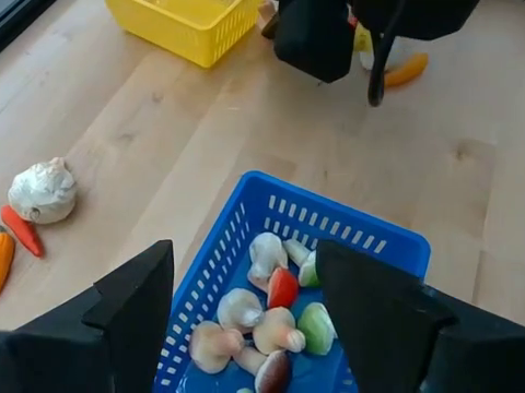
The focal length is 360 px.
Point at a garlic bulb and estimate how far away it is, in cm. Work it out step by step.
Pixel: (42, 190)
Opposite edges: (13, 209), (73, 179)
Span in pixels = sqrt((73 - 13)^2 + (209 - 179)^2) = 67 px
Physical span: about 4.7 cm
Depth = focal length * physical span / span in pixels = 360 * 4.7 / 67 = 25.3 cm
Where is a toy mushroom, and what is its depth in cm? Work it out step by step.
Pixel: (217, 343)
Opposite edges: (207, 372), (221, 328)
Span in pixels = sqrt((221 - 207)^2 + (372 - 328)^2) = 46 px
Physical span: about 2.7 cm
Depth = focal length * physical span / span in pixels = 360 * 2.7 / 46 = 21.1 cm
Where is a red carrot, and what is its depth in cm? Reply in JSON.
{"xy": [23, 228], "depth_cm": 26.7}
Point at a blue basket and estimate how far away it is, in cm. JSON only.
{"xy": [270, 206], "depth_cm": 23.4}
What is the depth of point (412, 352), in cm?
6.3
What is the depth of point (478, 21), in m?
0.355
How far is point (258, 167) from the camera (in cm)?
29.2
